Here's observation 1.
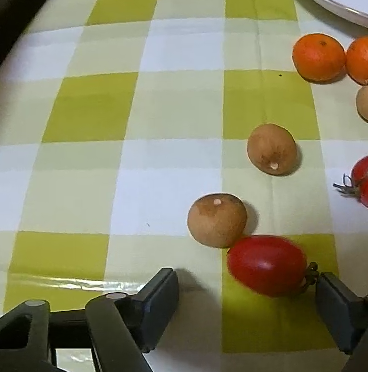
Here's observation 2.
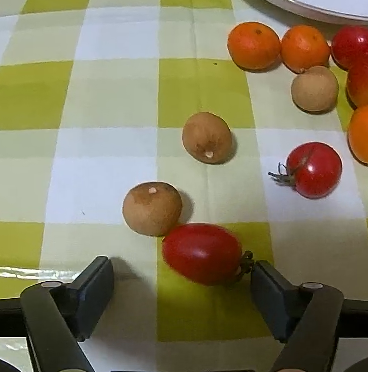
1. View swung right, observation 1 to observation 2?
yes
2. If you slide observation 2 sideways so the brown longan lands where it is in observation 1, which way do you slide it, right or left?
right
